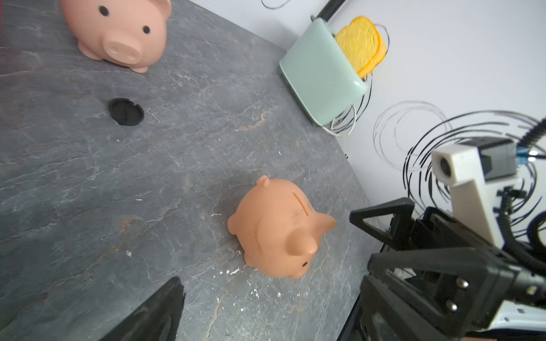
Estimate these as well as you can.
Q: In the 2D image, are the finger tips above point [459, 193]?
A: No.
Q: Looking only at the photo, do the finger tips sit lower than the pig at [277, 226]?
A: Yes.
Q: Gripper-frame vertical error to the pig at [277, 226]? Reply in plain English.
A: For the arm to point straight at the pig at [277, 226], its up/down shift in the gripper frame is 2.2 in down.
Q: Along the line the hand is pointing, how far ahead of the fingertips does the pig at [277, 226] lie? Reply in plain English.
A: The pig at [277, 226] lies ahead of the gripper tips, along the gripper axis, by 3.9 in.
